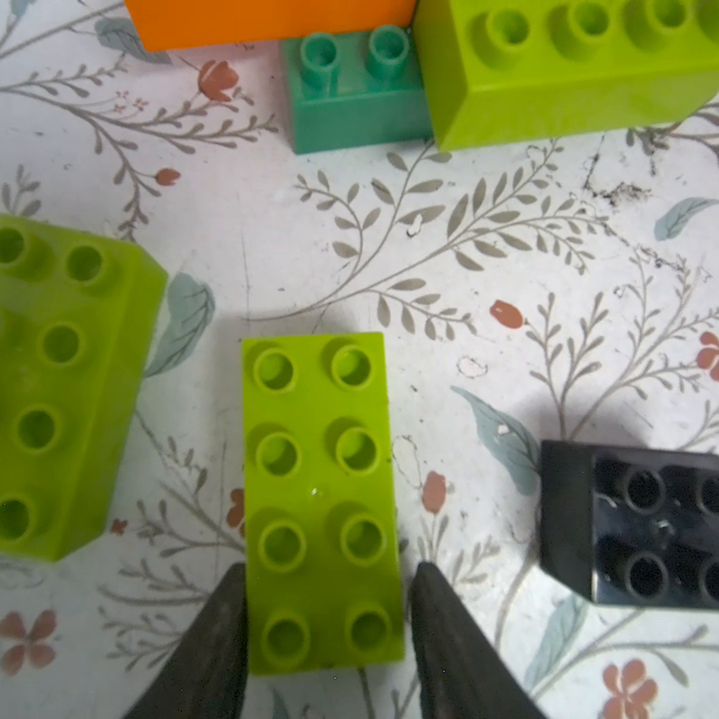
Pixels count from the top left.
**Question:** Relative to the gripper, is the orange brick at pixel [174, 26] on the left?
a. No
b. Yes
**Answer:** b. Yes

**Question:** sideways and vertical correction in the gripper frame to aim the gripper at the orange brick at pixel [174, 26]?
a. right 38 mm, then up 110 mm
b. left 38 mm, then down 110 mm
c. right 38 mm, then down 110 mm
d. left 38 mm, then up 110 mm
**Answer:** d. left 38 mm, then up 110 mm

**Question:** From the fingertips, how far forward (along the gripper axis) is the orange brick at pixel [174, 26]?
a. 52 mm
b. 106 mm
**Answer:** a. 52 mm

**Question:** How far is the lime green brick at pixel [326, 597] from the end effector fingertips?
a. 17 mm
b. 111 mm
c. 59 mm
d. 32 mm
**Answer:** a. 17 mm

